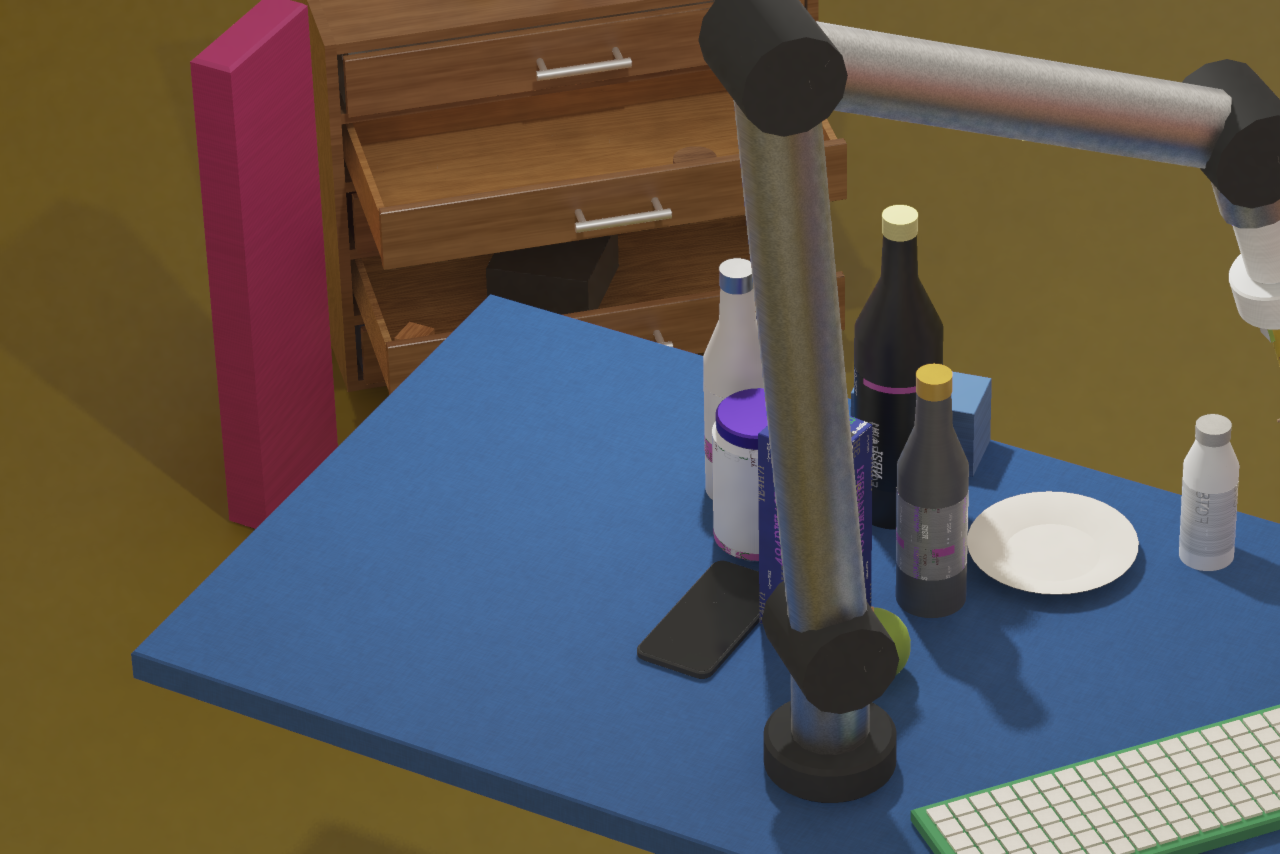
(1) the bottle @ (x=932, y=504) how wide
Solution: 0.06 m.
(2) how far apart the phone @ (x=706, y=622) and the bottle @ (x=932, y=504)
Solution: 0.22 m.
